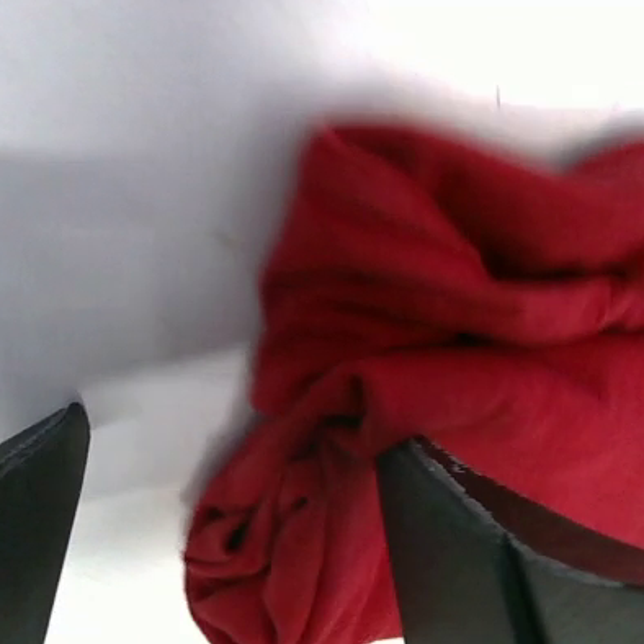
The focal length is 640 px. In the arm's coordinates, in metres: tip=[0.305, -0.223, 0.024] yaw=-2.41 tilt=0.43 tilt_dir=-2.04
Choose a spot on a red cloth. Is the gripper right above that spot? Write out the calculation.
Red cloth: at (572, 326)
Going straight down, the gripper lands at: (208, 383)
Gap right in the image ≈ 0.083 m
Gap up in the image ≈ 0.015 m
Image right, in the arm's axes = (cos(yaw), sin(yaw)) = (cos(-2.41), sin(-2.41)) = (-0.744, -0.668)
Image up, in the arm's axes = (-sin(yaw), cos(yaw)) = (0.668, -0.744)
Move = gap right × image right + gap up × image up = 0.083 × (-0.744, -0.668) + 0.015 × (0.668, -0.744) = (-0.052, -0.067) m
Target = tip + move = (0.305, -0.223) + (-0.052, -0.067) = (0.253, -0.290) m
Distance to move = √((-0.052)² + (-0.067)²) = 0.085 m
Lined up (within 0.02 m)? 0.085 ≥ 0.02, so no
